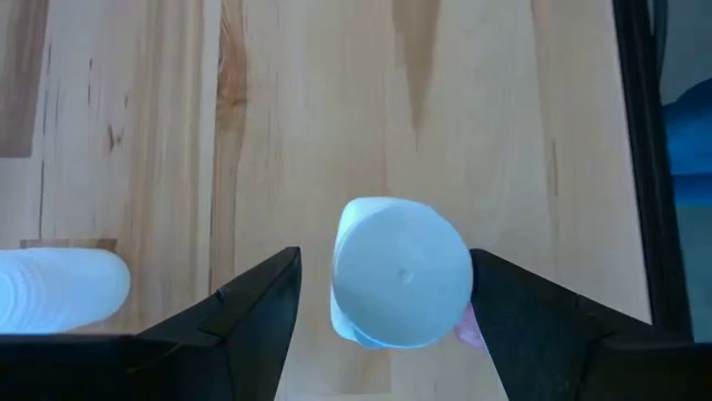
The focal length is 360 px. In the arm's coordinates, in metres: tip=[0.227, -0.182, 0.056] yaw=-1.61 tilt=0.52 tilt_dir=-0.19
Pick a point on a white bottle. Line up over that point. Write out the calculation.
White bottle: at (65, 284)
Going straight down, the gripper lands at: (391, 266)
Offset right in the image ≈ -0.117 m
Offset up in the image ≈ -0.007 m
Image right, in the arm's axes = (cos(yaw), sin(yaw)) = (cos(-1.61), sin(-1.61)) = (-0.039, -0.999)
Image up, in the arm's axes = (-sin(yaw), cos(yaw)) = (0.999, -0.039)
Move = offset right × image right + offset up × image up = -0.117 × (-0.039, -0.999) + (-0.007) × (0.999, -0.039) = (-0.002, 0.117) m
Target = tip + move = (0.227, -0.182) + (-0.002, 0.117) = (0.225, -0.065) m
Length of the move = √((-0.002)² + 0.117²) = 0.117 m
Lined up to begin with (within 0.02 m)? 0.117 ≥ 0.02, so no
